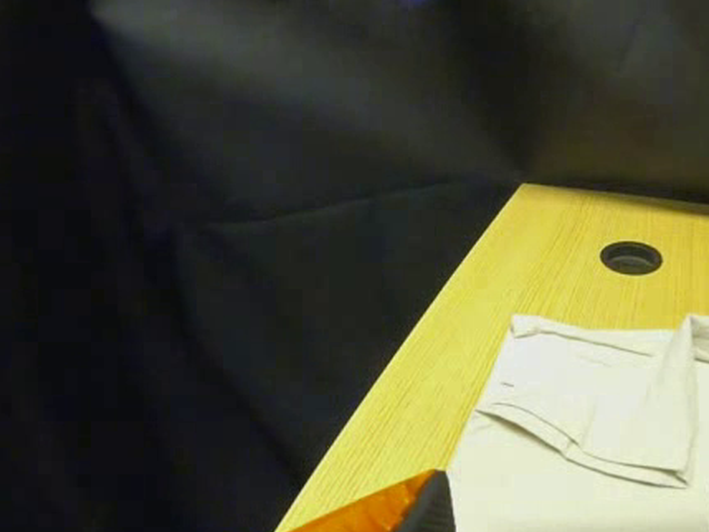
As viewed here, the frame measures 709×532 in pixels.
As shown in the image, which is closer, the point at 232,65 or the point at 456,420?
the point at 456,420

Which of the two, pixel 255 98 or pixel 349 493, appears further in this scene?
pixel 255 98

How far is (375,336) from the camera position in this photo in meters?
0.644

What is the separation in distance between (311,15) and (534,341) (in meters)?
0.399

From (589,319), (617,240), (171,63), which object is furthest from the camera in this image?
(171,63)

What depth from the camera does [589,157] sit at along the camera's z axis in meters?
0.475

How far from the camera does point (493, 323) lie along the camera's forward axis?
37.6cm

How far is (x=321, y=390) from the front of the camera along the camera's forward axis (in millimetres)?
686

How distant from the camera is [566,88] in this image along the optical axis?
435 mm

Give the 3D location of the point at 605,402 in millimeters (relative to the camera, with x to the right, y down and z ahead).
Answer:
(141, 93, 273)

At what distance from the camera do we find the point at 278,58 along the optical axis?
50.0 centimetres

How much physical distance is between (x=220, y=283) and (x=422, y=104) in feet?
1.075

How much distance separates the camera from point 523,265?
0.435 meters

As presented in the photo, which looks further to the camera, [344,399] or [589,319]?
[344,399]

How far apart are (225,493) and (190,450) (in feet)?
0.264

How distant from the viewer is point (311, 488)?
283 millimetres

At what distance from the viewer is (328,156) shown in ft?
1.785

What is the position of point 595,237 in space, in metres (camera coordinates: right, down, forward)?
(0.221, -0.031, 0.449)

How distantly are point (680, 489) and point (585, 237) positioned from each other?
0.301m

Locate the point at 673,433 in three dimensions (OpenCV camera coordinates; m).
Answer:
(0.162, 0.107, 0.232)

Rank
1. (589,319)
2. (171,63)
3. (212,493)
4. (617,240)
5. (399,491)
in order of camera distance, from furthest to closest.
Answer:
(212,493)
(171,63)
(617,240)
(589,319)
(399,491)

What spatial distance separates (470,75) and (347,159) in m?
0.156

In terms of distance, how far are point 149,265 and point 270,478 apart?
13.85 inches
